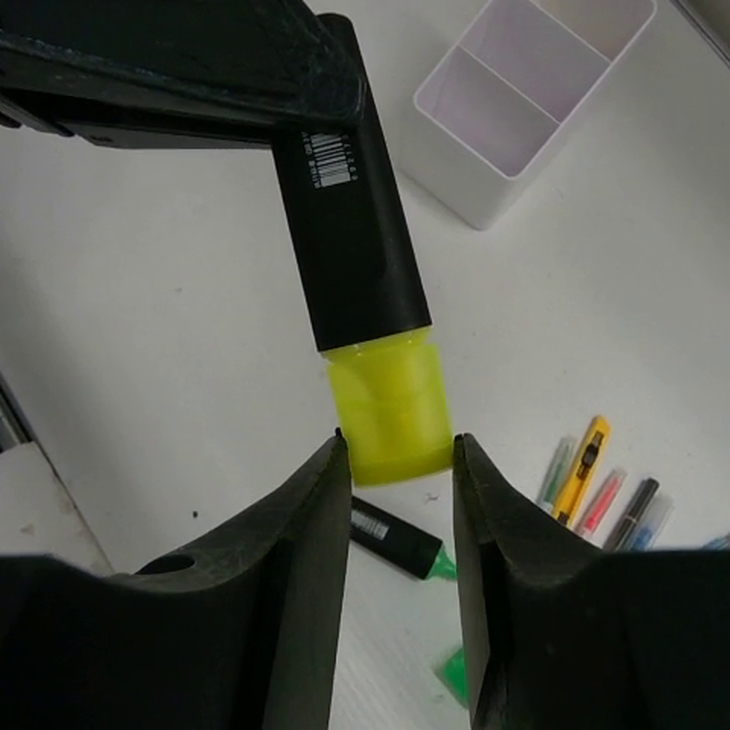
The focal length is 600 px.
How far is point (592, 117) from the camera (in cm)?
54.3
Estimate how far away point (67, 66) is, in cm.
11.3
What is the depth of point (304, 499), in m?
0.100
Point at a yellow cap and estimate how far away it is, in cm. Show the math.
Position in the image: (388, 405)
Edge pixels: (376, 339), (410, 478)
Size in pixels = sqrt((410 - 376)^2 + (478 - 339)^2) = 143 px
Physical size: about 3.3 cm
Distance from the camera = focal length * physical size / size in pixels = 600 * 3.3 / 143 = 13.8 cm
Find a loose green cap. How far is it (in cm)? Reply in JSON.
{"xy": [453, 671], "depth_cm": 36.5}
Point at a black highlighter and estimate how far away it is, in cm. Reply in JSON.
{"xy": [353, 228], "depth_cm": 13.4}
